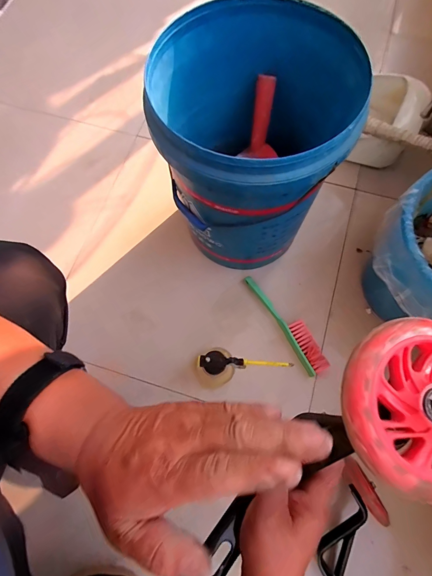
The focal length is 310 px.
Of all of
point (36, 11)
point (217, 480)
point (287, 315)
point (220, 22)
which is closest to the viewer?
point (217, 480)

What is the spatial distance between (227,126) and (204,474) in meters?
0.613

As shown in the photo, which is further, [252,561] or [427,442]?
[252,561]

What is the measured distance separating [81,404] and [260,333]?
1.616 feet

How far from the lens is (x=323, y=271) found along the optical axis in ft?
2.377

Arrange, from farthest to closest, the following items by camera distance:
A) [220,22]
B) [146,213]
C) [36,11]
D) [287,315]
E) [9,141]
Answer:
[36,11] → [9,141] → [146,213] → [287,315] → [220,22]

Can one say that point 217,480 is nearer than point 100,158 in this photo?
Yes

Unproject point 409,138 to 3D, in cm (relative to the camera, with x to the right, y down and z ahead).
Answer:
(40.6, -31.3, 64.9)

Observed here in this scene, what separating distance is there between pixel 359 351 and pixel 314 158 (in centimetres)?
28.2

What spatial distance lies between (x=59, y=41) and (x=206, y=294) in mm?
987

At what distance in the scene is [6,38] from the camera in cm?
97.6

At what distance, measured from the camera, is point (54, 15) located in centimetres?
105.7

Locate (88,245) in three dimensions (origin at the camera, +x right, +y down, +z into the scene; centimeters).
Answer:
(-30.4, -10.2, 75.0)

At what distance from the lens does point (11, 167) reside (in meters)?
0.884

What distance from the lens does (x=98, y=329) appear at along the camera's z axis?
2.370 ft

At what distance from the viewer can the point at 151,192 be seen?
795 millimetres

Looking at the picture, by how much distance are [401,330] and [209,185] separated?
32.0cm

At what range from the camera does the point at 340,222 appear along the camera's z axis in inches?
30.13

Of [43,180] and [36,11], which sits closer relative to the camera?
[43,180]

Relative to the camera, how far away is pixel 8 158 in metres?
0.889

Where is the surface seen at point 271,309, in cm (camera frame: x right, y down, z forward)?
(12.0, 4.8, 66.6)

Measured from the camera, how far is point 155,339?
0.728 meters

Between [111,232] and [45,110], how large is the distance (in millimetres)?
446
